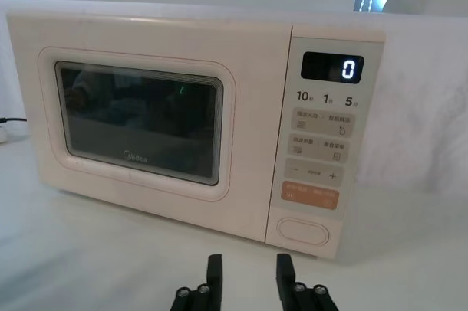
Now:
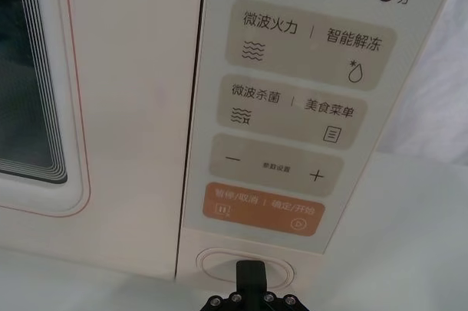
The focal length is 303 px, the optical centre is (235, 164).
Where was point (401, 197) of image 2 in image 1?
[427, 220]
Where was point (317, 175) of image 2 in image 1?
[333, 175]
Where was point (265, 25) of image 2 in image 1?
[305, 115]
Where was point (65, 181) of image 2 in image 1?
[217, 183]
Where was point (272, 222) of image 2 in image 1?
[314, 201]
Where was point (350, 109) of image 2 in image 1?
[342, 145]
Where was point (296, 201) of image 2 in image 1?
[325, 190]
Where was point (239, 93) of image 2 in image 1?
[296, 140]
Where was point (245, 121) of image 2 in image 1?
[299, 152]
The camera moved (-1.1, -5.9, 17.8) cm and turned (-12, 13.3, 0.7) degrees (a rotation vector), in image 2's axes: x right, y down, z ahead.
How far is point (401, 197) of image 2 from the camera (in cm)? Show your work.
Same point in image 1: (427, 220)
Lens distortion: small
Without the rotation = (427, 220) rotated by (12, -13.3, -0.7) degrees = (338, 152)
Shift in x = 338 - 401 = -63 px
Pixels from centre = 338 - 235 = 103 px
Depth = (focal length × move right - pixels from centre × move ahead) / shift = (303 × (-1.1) - 103 × 17.8) / (-63) = (-333.3 - 1833.4) / (-63) = -2166.7 / (-63) = 34.4 cm
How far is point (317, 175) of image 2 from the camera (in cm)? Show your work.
Same point in image 1: (333, 175)
Lens distortion: small
Without the rotation = (333, 175) rotated by (12, -13.3, -0.7) degrees = (260, 111)
Shift in y = 111 - 175 = -64 px
Pixels from centre = 111 - 164 = -53 px
Depth = (focal length × move down - pixels from centre × move ahead) / shift = (303 × (-5.9) - (-53) × 17.8) / (-64) = (-1787.7 - (-943.4)) / (-64) = -844.3 / (-64) = 13.2 cm
